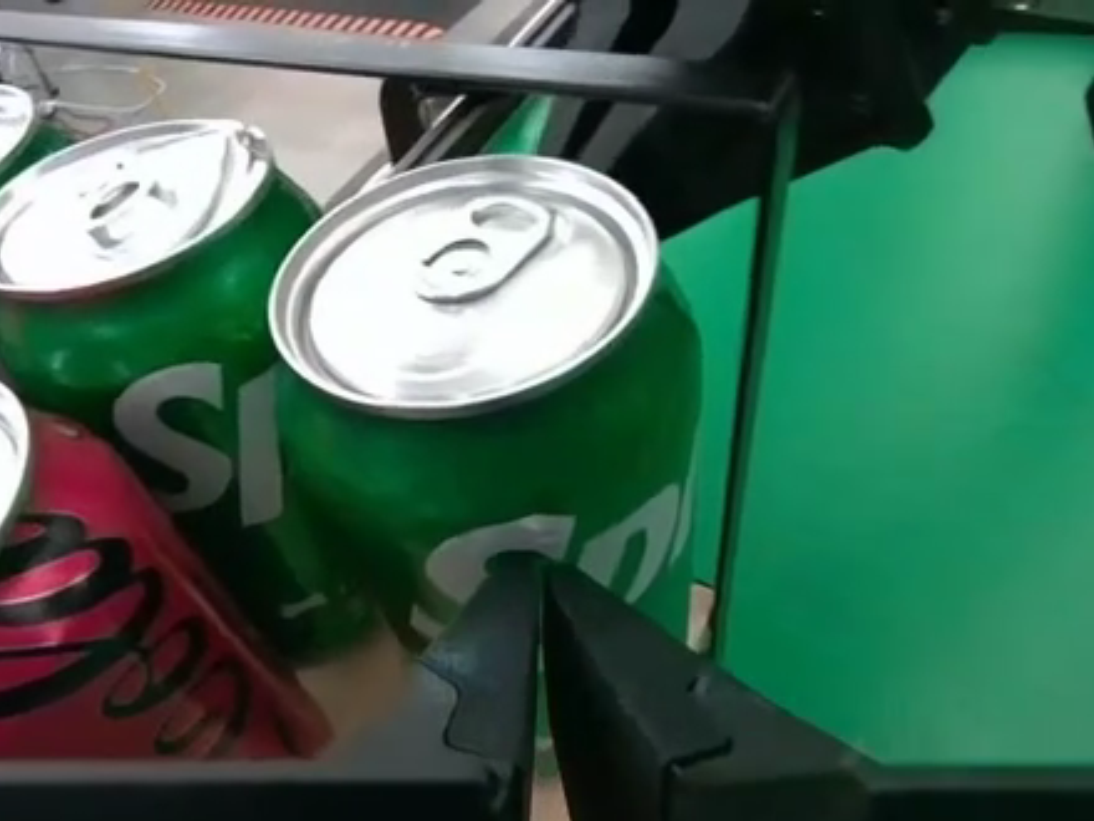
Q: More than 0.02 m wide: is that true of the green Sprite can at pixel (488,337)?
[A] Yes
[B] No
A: A
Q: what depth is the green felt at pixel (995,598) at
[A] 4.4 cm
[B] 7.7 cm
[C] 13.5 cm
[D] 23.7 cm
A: D
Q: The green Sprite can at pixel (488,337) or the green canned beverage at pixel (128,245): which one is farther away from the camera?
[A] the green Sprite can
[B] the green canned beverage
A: B
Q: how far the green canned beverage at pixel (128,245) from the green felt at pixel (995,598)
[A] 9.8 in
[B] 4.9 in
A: A
